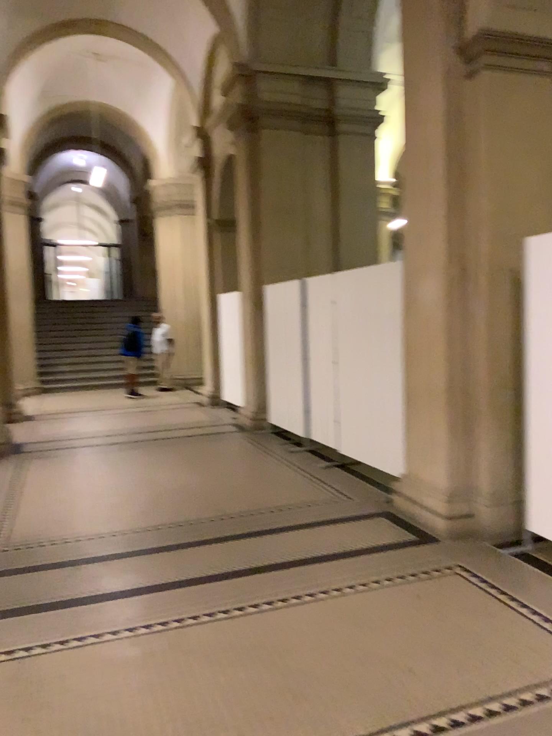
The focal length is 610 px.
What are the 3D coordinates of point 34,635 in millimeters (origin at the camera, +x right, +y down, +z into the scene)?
(-1179, 1310, 2971)

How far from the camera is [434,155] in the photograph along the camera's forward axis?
13.5 ft

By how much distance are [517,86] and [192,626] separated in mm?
3718

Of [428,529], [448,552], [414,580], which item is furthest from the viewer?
[428,529]

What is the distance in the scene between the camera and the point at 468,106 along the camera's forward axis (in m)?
3.90

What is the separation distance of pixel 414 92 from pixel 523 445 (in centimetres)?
246

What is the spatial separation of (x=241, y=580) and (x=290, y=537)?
742 millimetres

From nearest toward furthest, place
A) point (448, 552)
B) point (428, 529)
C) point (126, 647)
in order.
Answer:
point (126, 647)
point (448, 552)
point (428, 529)

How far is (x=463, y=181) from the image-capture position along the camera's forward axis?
4020 mm

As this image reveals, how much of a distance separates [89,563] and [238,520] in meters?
1.14

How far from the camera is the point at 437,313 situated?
4.21m

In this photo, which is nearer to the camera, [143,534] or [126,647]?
[126,647]

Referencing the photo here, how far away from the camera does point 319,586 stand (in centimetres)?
341

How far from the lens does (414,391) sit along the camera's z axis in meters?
4.43

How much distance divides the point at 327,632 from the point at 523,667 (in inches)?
33.9

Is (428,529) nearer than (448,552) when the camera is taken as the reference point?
No

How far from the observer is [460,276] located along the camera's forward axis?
4.10 metres

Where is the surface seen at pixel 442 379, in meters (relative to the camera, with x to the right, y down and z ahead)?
(1.14, 0.09, 4.22)

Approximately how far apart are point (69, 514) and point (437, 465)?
2839 millimetres

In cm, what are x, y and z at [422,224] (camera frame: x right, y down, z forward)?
(101, -98, 423)

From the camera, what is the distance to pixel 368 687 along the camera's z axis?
247cm

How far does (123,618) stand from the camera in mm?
3107
